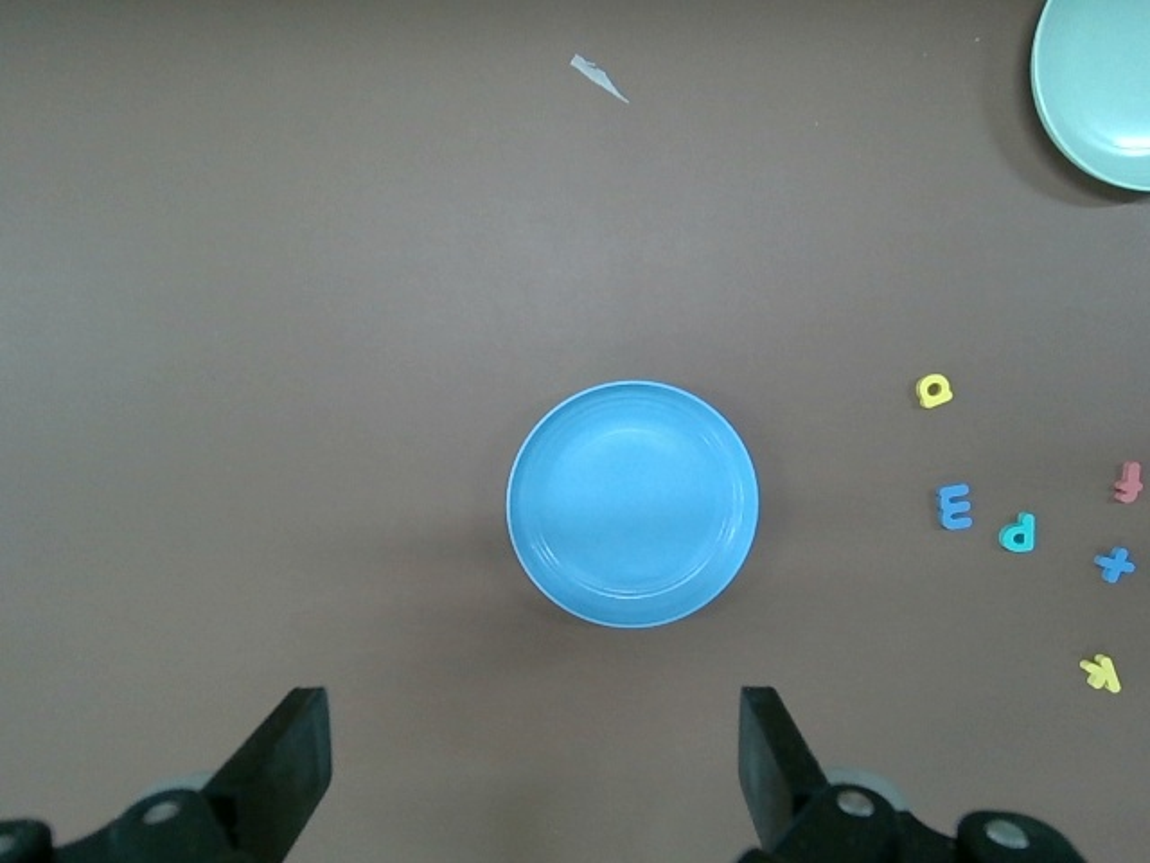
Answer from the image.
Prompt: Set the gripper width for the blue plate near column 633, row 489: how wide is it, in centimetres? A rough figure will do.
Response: About 19 centimetres.

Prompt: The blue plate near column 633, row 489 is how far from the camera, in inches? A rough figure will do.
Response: About 22 inches.

